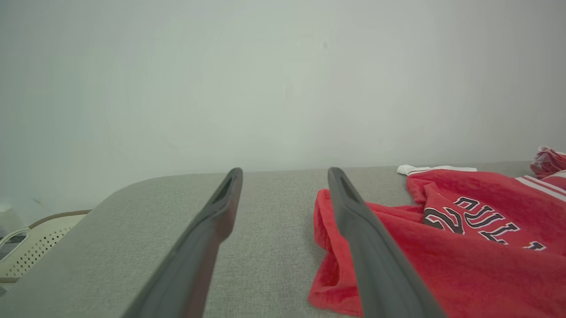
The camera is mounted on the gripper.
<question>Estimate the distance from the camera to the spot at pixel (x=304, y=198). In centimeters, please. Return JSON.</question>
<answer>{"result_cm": 32.1}</answer>
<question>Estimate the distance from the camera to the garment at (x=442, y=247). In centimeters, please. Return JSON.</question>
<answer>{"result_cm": 19.6}</answer>
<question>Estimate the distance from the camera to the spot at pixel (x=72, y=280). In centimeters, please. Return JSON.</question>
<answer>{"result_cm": 21.2}</answer>
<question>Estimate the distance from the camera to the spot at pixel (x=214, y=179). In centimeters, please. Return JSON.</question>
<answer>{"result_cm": 39.7}</answer>
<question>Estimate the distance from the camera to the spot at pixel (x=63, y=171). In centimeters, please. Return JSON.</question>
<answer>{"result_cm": 54.0}</answer>
